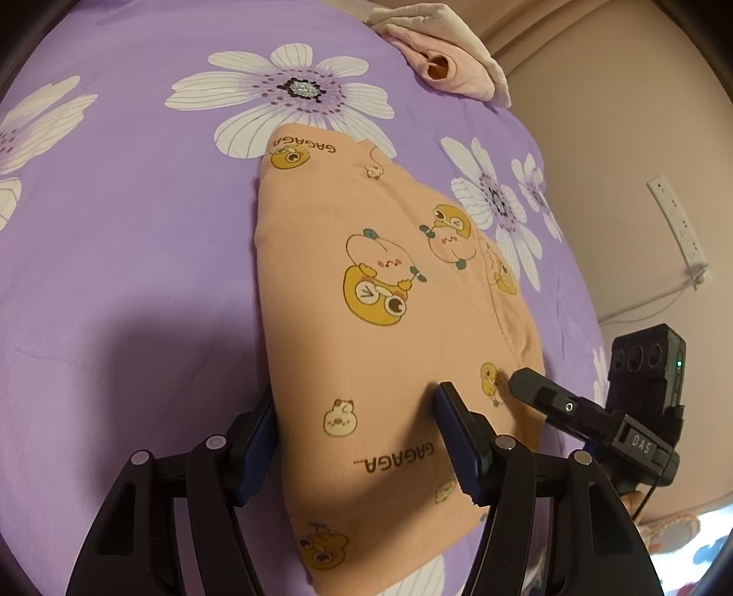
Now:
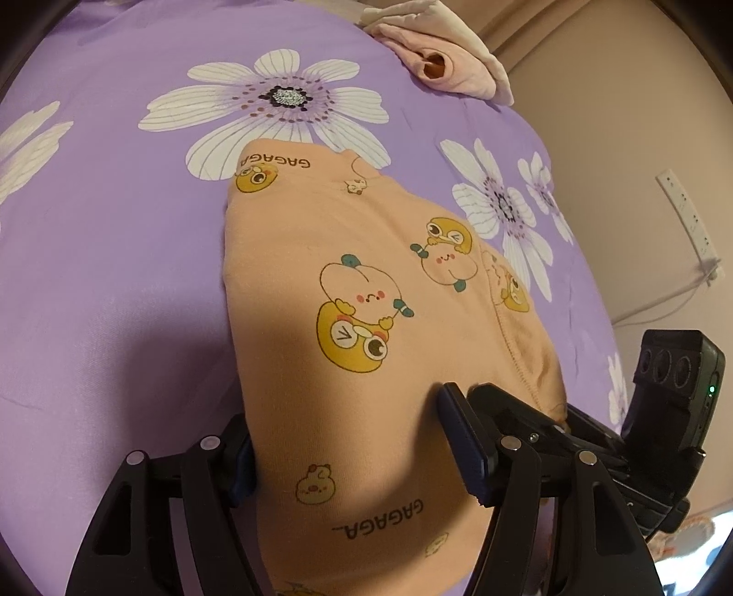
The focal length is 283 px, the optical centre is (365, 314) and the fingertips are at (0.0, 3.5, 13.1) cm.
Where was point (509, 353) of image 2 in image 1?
[499, 327]
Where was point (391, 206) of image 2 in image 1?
[402, 189]
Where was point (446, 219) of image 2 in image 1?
[449, 206]
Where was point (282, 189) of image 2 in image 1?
[312, 168]
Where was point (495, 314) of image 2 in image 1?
[489, 292]
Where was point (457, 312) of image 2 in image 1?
[459, 286]
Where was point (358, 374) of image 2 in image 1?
[379, 327]
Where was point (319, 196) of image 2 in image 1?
[344, 175]
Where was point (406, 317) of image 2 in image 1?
[421, 282]
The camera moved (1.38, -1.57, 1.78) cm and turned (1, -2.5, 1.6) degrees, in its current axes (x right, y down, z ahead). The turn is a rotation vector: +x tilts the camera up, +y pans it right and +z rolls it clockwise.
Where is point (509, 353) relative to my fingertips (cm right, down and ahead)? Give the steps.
Same point in image 1: (499, 327)
Lens distortion: too large to triangulate
Depth by eye ≈ 14.9 cm
Right of the camera ≈ 8.4 cm
Down from the camera ≈ 2.3 cm
Offset = (right, down, depth) − fingertips = (8.4, 2.3, 14.9) − (0.0, 3.5, 13.1) = (8.4, -1.2, 1.8) cm
Is that point where the fingertips would close? no
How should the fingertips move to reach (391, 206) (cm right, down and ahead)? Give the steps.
Same point in image 1: (402, 189)
Lens distortion: too large to triangulate
Depth by eye ≈ 14.4 cm
Right of the camera ≈ 1.4 cm
Down from the camera ≈ -5.8 cm
Offset = (right, down, depth) − fingertips = (1.4, -5.8, 14.4) − (0.0, 3.5, 13.1) = (1.4, -9.3, 1.3) cm
Is that point where the fingertips would close? no
